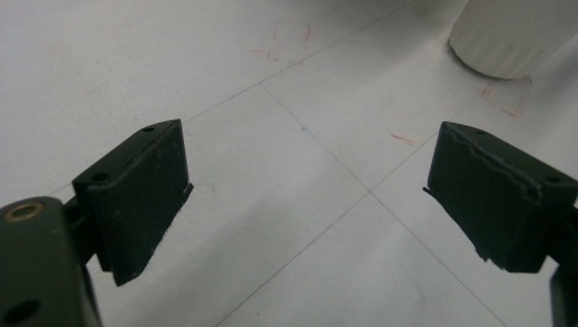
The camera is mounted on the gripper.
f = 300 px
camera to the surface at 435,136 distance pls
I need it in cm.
17.5 centimeters

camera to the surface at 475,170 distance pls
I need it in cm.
7.8 centimeters

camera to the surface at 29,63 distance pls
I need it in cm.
17.0 centimeters

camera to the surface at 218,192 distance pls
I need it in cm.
14.3 centimeters

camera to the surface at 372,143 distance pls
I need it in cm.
16.8 centimeters

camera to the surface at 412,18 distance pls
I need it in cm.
22.9 centimeters

